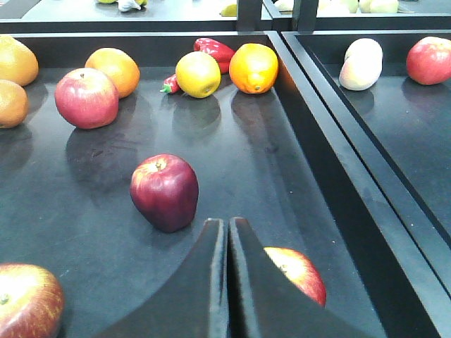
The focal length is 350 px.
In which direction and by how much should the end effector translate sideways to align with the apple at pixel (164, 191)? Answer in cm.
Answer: Something like 6.0cm to the left.
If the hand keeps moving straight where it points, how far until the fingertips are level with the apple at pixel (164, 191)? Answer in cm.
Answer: About 22.0cm along the axis.
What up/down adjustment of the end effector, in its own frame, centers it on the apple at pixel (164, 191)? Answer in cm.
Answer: Move the gripper 9.0cm down.
